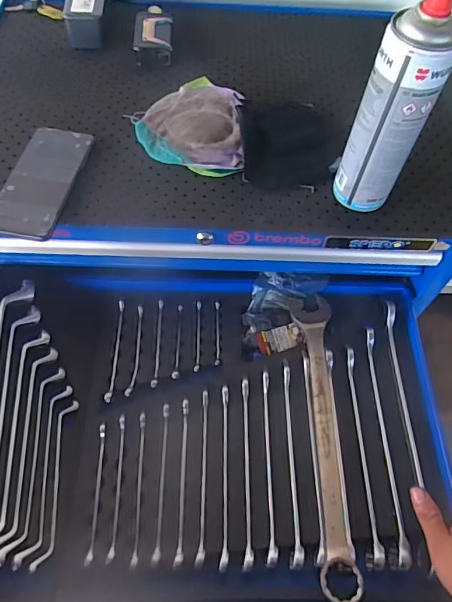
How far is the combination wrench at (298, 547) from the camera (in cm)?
53.1
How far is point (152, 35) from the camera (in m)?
0.64
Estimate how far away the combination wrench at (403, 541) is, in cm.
53.9
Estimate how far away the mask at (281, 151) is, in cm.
56.2
